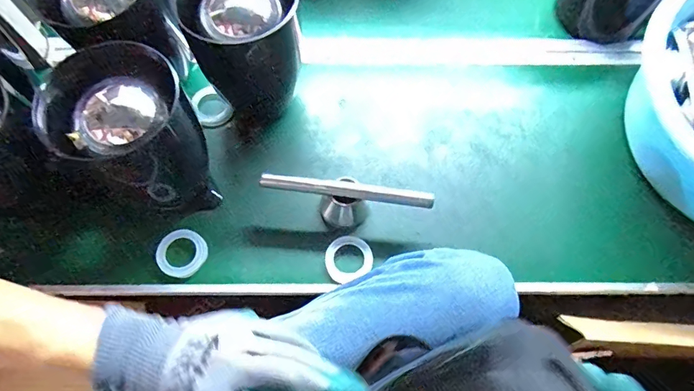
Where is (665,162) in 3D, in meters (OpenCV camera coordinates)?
(0.388, -0.040, 0.526)

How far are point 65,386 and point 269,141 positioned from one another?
0.422m

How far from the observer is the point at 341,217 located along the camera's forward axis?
0.537 m

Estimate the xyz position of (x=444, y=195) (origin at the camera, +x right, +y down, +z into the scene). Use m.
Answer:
(0.128, 0.000, 0.567)

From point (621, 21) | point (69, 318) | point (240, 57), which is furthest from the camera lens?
point (621, 21)

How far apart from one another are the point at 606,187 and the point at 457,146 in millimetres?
207

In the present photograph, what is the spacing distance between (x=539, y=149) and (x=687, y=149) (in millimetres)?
160

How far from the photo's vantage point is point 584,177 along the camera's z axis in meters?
0.585

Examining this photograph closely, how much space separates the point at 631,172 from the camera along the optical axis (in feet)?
1.918

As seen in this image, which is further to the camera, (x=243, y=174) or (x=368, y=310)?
(x=243, y=174)

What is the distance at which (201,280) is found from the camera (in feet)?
1.755

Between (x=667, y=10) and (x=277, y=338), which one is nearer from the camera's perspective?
(x=277, y=338)

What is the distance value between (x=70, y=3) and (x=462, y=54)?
0.513 metres

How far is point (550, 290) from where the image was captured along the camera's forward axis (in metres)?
0.519

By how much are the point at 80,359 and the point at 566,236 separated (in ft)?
1.803

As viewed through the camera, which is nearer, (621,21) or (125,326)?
(125,326)

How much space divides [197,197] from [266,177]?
109 mm

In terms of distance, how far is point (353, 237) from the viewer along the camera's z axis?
53.6 cm

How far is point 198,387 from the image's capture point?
11.00 inches

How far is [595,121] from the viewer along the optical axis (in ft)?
1.992

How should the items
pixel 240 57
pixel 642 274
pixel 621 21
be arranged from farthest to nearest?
1. pixel 621 21
2. pixel 642 274
3. pixel 240 57

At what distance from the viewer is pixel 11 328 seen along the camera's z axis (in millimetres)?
298

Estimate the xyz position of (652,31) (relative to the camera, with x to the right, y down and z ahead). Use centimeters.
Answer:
(38.2, -20.4, 53.9)
